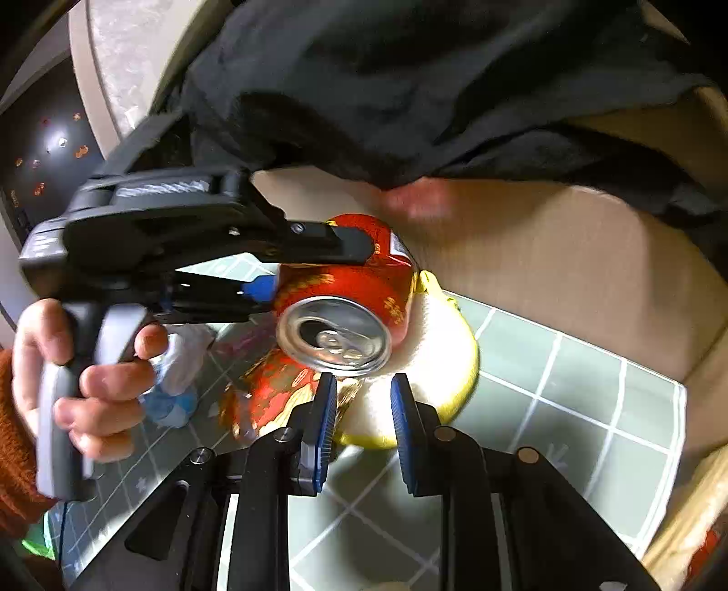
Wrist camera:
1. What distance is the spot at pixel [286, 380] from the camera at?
Approx. 6 inches.
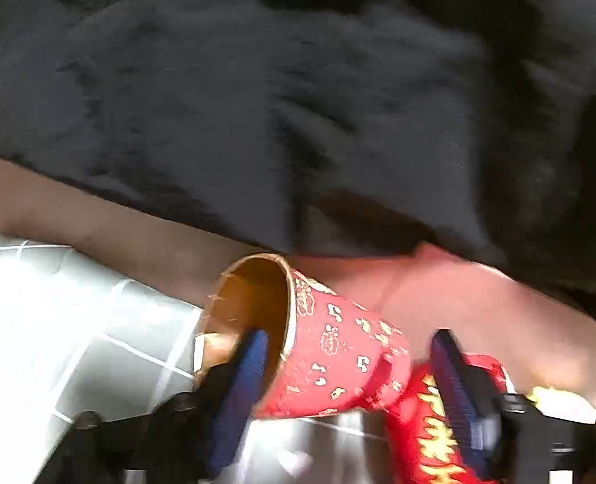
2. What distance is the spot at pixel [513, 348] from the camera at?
Approx. 7 inches.
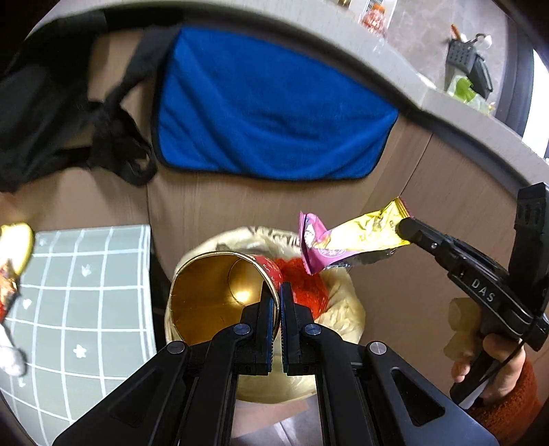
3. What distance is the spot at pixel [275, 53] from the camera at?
Approx. 7 inches.
